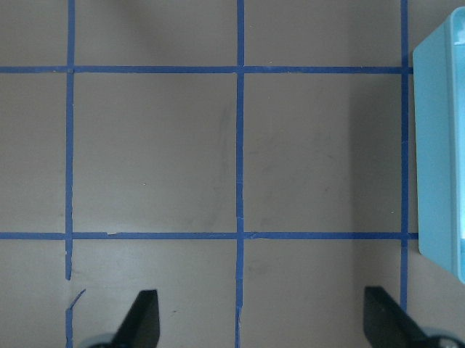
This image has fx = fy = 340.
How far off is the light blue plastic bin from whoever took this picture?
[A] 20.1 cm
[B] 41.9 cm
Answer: [B] 41.9 cm
